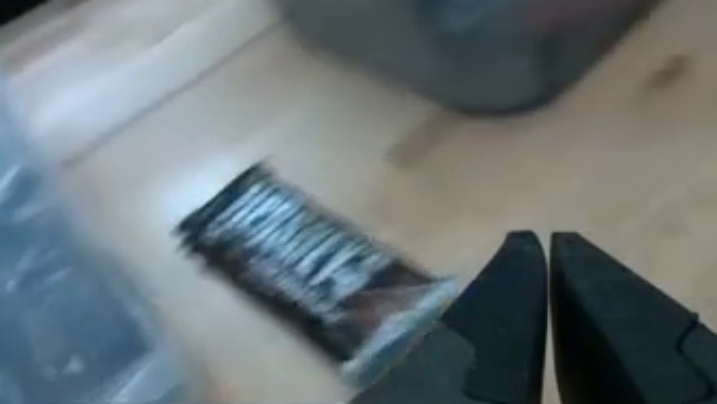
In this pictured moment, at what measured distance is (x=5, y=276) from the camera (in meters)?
0.173

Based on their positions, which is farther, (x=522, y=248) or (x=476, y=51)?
(x=476, y=51)

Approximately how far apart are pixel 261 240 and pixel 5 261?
5.7 centimetres

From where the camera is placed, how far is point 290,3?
9.03 inches

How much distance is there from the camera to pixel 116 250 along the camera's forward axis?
0.202 m

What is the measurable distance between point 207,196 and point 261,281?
0.048 metres

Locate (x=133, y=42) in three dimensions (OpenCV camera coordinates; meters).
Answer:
(-0.087, -0.063, 0.290)

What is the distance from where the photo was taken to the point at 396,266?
0.157 meters

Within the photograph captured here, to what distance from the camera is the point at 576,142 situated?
0.173 metres

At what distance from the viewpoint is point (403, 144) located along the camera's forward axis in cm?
19.5

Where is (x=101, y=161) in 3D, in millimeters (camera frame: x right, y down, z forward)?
(-79, -13, 237)

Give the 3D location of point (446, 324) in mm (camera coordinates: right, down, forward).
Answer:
(9, 13, 75)

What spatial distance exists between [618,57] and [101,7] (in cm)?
23.3

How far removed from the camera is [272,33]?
0.851 ft

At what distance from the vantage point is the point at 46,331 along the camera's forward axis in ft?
0.536

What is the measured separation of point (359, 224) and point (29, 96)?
0.167 meters

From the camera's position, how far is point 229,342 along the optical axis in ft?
0.556

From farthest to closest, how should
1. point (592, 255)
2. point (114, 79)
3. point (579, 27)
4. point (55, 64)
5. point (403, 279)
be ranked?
1. point (55, 64)
2. point (114, 79)
3. point (579, 27)
4. point (403, 279)
5. point (592, 255)

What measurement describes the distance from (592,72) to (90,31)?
0.706ft

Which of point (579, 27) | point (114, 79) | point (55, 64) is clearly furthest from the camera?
point (55, 64)

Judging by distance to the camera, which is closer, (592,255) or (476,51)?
(592,255)

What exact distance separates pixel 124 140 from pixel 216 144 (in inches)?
1.46

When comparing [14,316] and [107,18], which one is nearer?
[14,316]
